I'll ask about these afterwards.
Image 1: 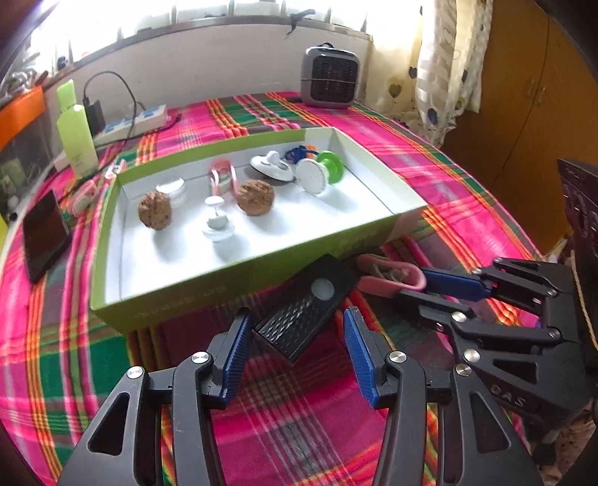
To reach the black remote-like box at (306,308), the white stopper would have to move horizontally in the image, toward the right.
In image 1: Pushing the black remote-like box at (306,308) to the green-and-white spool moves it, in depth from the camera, farther
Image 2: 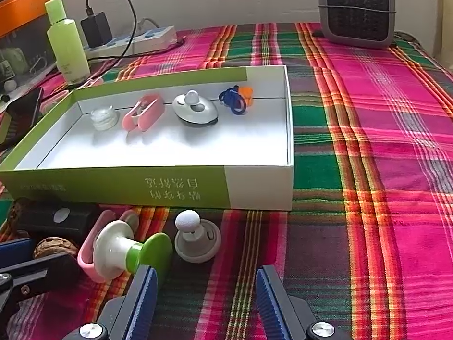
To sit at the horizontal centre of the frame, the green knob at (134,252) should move right.
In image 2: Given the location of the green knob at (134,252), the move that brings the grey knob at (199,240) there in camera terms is 3.2 cm left, 0.5 cm down and 0.9 cm back.
